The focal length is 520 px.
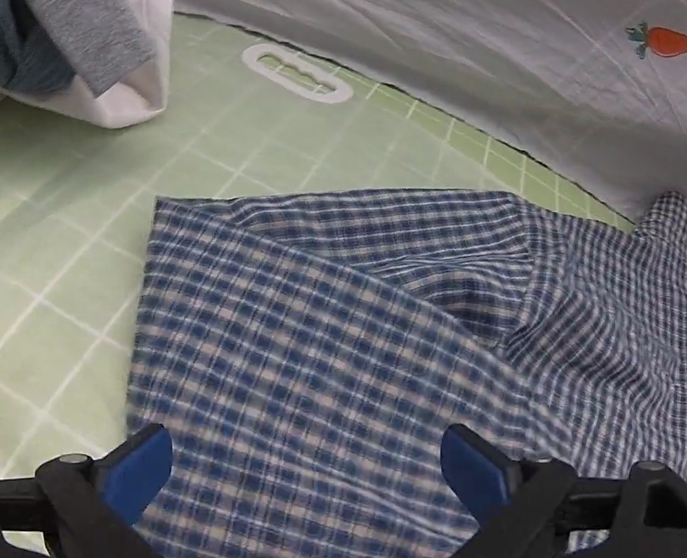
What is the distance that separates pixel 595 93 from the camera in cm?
41.0

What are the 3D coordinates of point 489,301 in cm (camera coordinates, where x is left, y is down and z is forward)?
(-7.6, 1.1, 26.0)

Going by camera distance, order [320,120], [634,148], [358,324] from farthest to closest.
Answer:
[634,148] → [320,120] → [358,324]

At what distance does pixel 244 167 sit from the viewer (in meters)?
0.315

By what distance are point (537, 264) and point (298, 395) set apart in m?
0.173

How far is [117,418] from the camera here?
0.644 feet

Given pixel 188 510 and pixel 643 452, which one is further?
pixel 643 452

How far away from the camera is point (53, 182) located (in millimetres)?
258

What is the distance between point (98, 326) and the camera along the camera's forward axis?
218mm

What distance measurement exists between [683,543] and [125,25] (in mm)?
296

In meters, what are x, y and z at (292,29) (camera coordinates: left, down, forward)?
(0.043, -0.229, 0.433)

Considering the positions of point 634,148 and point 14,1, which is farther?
point 634,148

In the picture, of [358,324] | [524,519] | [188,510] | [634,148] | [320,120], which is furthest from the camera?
[634,148]

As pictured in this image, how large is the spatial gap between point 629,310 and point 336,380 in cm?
27.2

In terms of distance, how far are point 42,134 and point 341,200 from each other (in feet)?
0.634

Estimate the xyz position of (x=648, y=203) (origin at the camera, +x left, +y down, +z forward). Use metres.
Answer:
(-0.318, -0.083, 0.468)

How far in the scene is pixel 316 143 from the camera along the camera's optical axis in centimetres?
35.5

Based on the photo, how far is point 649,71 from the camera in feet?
1.251

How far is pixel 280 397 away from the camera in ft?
0.671

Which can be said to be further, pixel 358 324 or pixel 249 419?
pixel 358 324

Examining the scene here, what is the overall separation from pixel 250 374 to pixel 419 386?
0.076 m

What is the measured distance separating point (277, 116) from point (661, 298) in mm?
351

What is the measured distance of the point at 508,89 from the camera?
0.434 meters
